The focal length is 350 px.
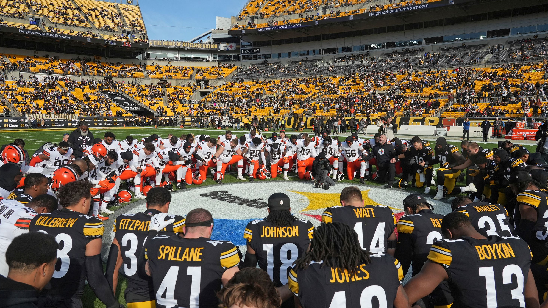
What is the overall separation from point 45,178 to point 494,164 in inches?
345

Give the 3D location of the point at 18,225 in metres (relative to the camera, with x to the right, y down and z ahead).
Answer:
(-2.81, 0.79, 3.84)

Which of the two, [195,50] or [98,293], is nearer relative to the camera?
[98,293]

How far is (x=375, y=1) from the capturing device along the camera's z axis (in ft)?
174

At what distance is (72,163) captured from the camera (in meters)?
6.62

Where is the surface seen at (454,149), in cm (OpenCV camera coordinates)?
(501, -12, 965)

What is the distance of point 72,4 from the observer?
60.6 metres

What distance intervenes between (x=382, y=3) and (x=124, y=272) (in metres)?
57.2

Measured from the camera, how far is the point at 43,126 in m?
34.6

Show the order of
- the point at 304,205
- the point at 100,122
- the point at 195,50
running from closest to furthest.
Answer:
1. the point at 304,205
2. the point at 100,122
3. the point at 195,50

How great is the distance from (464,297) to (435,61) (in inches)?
1865

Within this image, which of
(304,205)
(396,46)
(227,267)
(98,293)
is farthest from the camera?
(396,46)

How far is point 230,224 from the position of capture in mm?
7000

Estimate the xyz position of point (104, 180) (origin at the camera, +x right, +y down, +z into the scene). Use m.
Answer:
(-3.89, 0.60, 8.02)

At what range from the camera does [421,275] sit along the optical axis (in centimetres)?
296

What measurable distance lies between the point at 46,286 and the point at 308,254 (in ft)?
8.92

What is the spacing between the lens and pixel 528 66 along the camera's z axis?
36.1m

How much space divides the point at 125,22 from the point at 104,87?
65.3 ft

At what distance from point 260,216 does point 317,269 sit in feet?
16.7

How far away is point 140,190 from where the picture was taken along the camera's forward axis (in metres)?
9.51

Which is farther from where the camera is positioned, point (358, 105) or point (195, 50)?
point (195, 50)

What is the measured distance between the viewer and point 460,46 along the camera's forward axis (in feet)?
150
